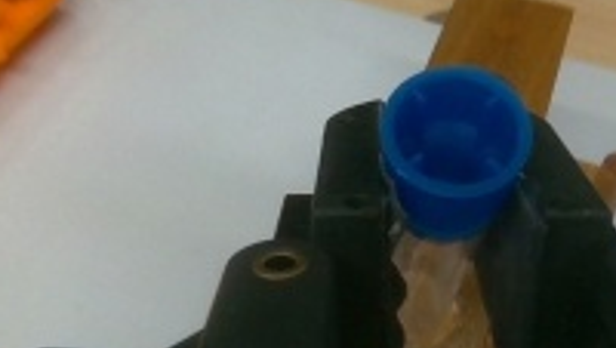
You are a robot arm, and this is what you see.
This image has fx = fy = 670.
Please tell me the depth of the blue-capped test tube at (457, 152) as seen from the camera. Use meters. 0.086 meters.
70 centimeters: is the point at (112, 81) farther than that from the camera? No.
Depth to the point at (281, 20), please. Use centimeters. 31.9 centimeters.
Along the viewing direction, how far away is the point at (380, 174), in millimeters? 82 millimeters.
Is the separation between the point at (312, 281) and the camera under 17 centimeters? Yes.
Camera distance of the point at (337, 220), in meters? 0.075 meters.
